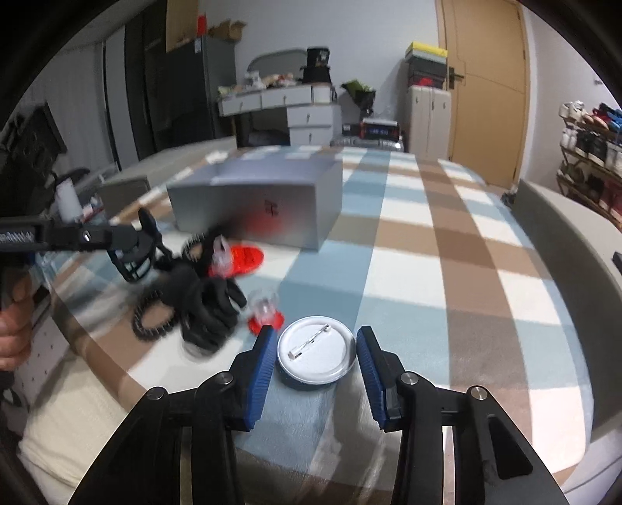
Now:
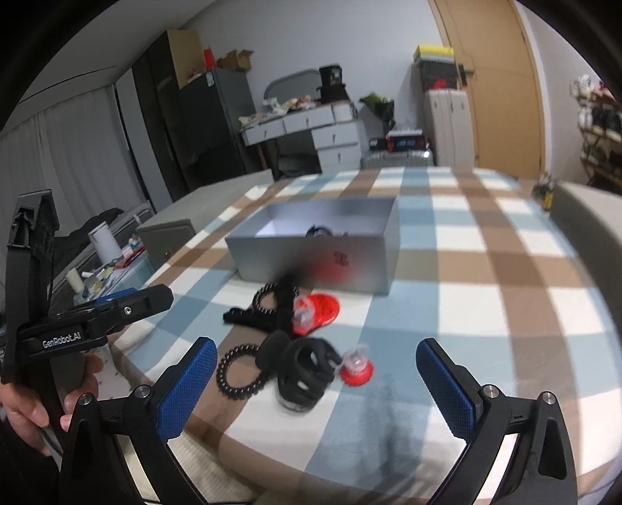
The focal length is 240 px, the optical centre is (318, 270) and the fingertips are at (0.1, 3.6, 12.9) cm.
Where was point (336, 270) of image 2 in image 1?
[266, 222]
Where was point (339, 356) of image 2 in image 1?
[244, 298]
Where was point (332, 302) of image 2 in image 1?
[256, 253]
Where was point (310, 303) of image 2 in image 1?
[228, 247]
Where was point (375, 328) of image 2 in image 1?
[296, 282]
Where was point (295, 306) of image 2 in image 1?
[214, 249]
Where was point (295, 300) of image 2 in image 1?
[215, 243]
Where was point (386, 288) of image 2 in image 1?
[316, 245]
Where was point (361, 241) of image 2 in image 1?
[291, 189]
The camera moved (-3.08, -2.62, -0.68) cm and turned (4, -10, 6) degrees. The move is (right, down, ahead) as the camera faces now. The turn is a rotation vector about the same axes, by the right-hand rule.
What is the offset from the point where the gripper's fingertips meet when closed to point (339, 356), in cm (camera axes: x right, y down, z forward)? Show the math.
In image 1: (244, 298)
Lens distortion: small
With the camera's turn undone = (244, 298) rotated by (-4, 10, -6) degrees = (291, 319)
Shift in x = 291 - 339 = -48 px
Pixels from centre = 291 - 318 = -27 px
Depth = (focal length * move right - pixels from centre * move ahead) / shift = (240 * (-3.08) - (-27) * (-0.68)) / (-48) = (-739.2 - 18.36) / (-48) = -757.56 / (-48) = 15.8 cm
Right of the camera ≈ 1.5 cm
Down from the camera ≈ 6.0 cm
Offset = (right, down, depth) - fingertips = (1.5, 6.0, 15.8) - (0.1, 3.6, 12.9) = (1.4, 2.4, 2.9) cm
Between the fingers? no
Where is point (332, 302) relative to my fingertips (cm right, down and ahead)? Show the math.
In image 1: (256, 253)
Lens distortion: small
With the camera's turn undone = (256, 253) rotated by (-4, 10, -6) degrees = (299, 274)
Shift in x = 299 - 332 = -33 px
Pixels from centre = 299 - 318 = -19 px
Depth = (focal length * move right - pixels from centre * move ahead) / shift = (240 * (-3.08) - (-19) * (-0.68)) / (-33) = (-739.2 - 12.92) / (-33) = -752.12 / (-33) = 22.8 cm
Right of the camera = (x - centre x) * depth / focal length = (332 - 318) * 22.8 / 240 = 1.3 cm
Down from the camera = (y - centre y) * depth / focal length = (302 - 270) * 22.8 / 240 = 3.0 cm
Offset = (right, down, depth) - fingertips = (1.3, 3.0, 22.8) - (0.1, 3.6, 12.9) = (1.2, -0.6, 9.9) cm
Between the fingers? no
